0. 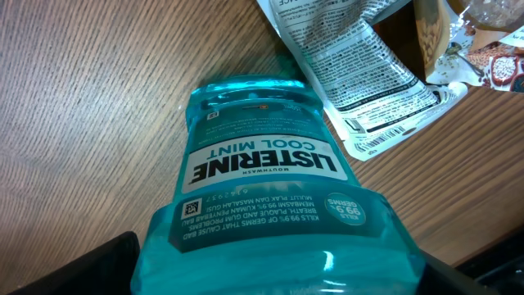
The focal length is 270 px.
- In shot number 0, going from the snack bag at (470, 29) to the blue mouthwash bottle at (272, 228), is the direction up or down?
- down
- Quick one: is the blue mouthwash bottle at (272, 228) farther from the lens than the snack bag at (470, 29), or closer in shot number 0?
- closer
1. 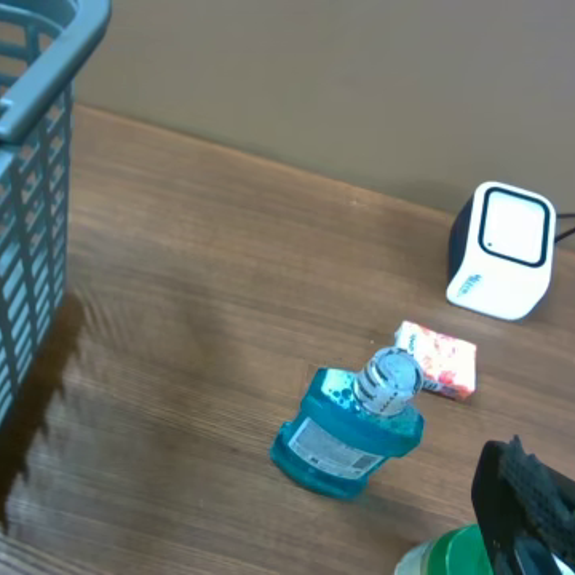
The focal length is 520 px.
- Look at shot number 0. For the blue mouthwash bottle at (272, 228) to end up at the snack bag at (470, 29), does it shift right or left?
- right
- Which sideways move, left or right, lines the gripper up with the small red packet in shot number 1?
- right
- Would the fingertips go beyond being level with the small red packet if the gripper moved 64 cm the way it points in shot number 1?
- yes
